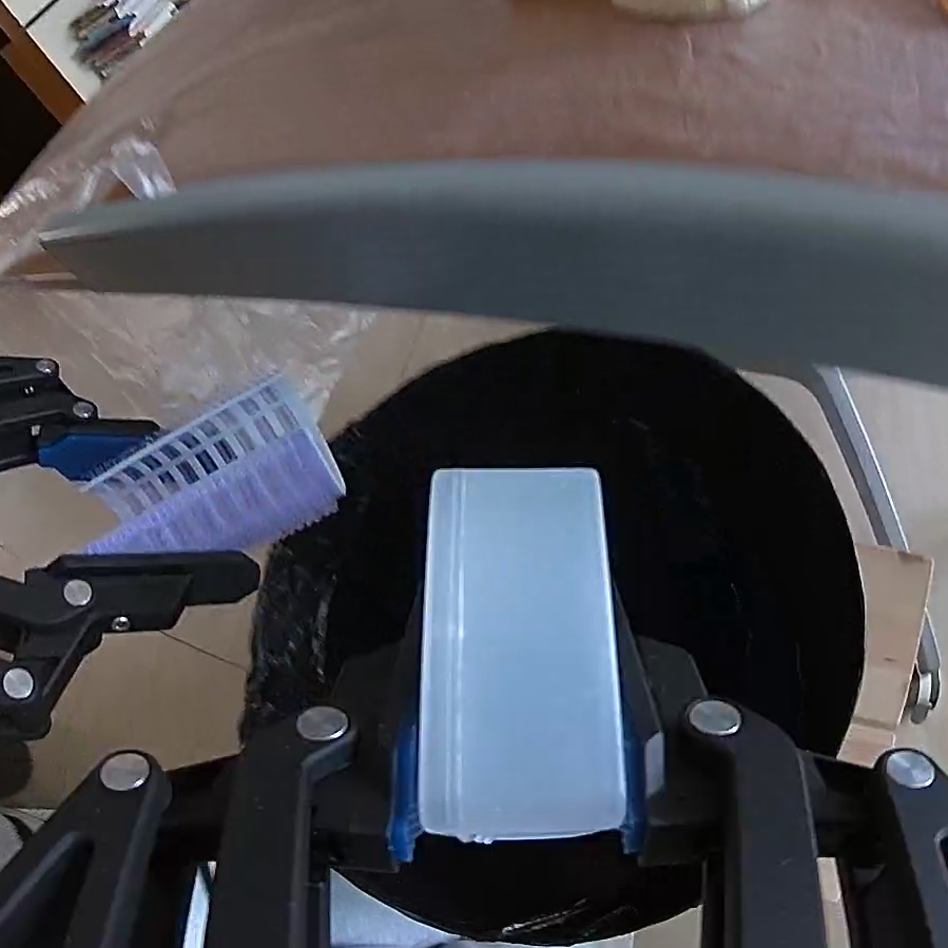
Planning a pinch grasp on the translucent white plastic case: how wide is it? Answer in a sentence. I'd put it at 2.7 cm.
